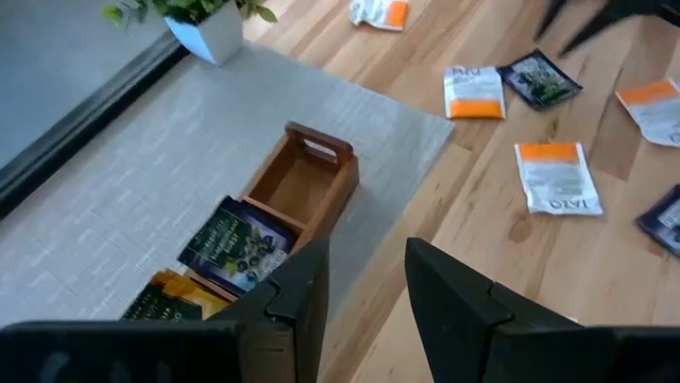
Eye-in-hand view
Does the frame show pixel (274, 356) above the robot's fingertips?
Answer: no
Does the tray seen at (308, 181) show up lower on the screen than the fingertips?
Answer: no
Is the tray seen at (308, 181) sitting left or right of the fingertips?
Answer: left
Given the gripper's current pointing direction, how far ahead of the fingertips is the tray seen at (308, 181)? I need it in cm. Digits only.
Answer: 24.7
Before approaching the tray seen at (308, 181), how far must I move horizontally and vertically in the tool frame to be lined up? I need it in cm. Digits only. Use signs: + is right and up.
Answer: (-4.7, -5.5)
